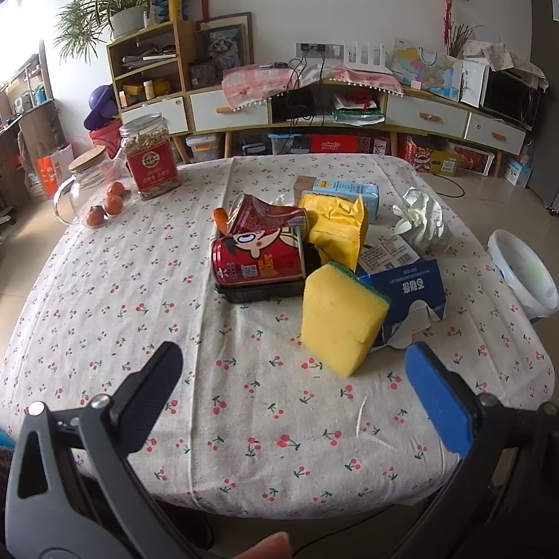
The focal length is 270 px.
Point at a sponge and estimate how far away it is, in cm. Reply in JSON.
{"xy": [343, 313], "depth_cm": 17.4}
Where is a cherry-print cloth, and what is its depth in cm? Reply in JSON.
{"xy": [259, 429], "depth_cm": 18.6}
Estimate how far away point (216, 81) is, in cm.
101.9
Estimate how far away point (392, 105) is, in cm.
99.7
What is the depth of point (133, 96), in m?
0.932
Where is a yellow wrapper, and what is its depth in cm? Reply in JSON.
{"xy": [338, 222], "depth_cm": 26.4}
